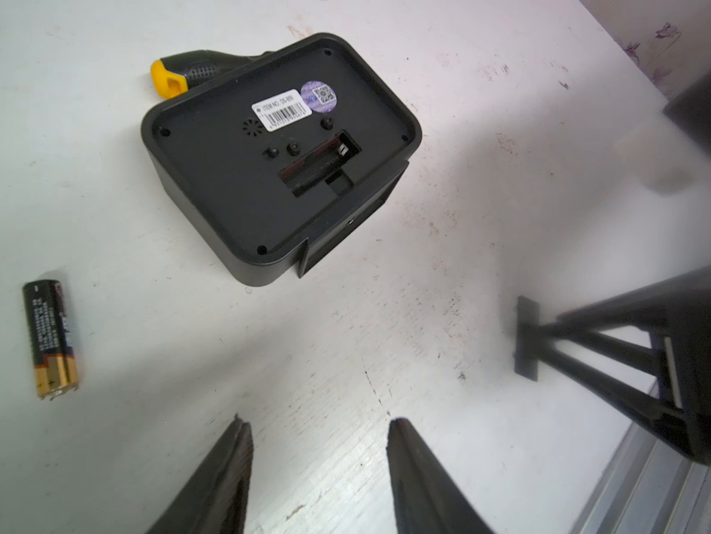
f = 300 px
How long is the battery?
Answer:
Maybe 5.0 centimeters.
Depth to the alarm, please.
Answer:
Its depth is about 16.6 centimeters.
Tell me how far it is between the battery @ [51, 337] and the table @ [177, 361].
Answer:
About 5.4 centimeters.
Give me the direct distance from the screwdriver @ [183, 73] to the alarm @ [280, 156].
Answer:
8.2 centimeters
